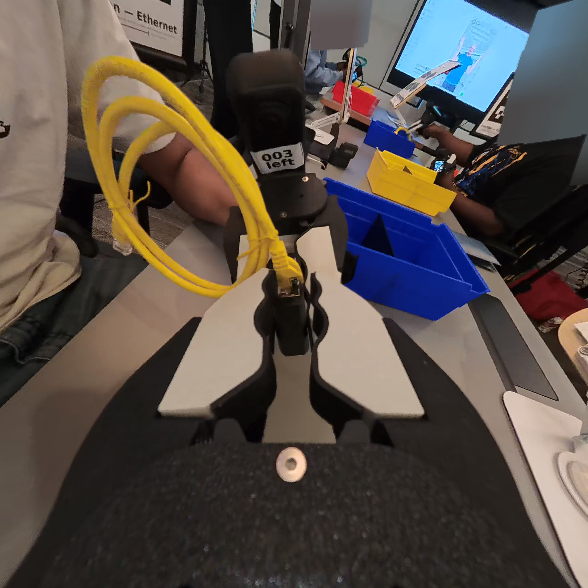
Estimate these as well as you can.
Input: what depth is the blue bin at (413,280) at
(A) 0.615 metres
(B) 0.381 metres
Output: (B)
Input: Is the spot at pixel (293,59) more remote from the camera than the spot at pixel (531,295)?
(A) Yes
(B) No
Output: (B)
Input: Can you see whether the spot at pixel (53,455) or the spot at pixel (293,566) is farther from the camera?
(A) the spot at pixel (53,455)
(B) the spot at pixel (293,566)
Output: (A)
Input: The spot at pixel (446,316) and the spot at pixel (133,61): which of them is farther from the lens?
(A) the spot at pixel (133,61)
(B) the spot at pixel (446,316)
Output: (B)
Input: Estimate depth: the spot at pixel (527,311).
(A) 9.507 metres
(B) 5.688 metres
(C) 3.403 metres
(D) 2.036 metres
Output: (D)
